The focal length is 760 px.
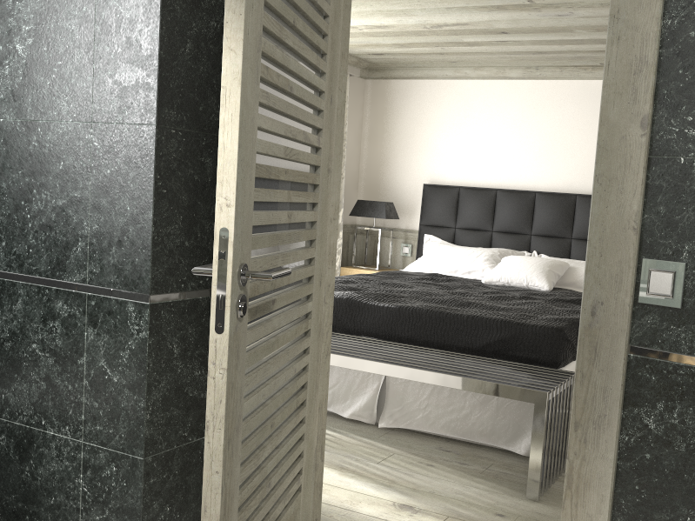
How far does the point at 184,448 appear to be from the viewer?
2781mm

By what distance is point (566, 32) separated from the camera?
5606 mm

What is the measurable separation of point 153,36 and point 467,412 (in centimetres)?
290

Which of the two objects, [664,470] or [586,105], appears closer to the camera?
[664,470]

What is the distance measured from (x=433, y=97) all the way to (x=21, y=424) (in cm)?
574

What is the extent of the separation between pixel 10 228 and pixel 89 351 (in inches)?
22.4

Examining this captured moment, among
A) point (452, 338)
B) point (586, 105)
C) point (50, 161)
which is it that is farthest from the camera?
point (586, 105)

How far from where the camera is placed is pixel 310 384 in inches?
114

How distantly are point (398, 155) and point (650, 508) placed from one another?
618 centimetres

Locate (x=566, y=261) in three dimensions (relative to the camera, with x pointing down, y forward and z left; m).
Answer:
(0.01, 6.60, -1.95)

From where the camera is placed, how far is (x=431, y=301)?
202 inches

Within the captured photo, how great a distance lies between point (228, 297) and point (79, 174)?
1.04 m

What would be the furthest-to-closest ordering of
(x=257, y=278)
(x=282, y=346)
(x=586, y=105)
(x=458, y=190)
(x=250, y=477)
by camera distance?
(x=458, y=190)
(x=586, y=105)
(x=282, y=346)
(x=250, y=477)
(x=257, y=278)

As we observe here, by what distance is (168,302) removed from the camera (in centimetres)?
264

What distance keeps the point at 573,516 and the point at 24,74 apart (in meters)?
2.38

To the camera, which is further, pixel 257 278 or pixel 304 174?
pixel 304 174

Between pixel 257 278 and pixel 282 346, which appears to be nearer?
pixel 257 278

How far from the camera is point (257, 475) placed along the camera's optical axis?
2.31 m

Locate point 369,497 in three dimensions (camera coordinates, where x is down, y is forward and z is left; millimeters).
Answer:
(1152, 3688, -106)

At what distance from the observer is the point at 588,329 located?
221cm

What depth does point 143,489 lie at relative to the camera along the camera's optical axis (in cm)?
263

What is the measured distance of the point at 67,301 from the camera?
2.77 m

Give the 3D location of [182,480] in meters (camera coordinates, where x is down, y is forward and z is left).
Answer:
(0.79, 2.78, 0.59)
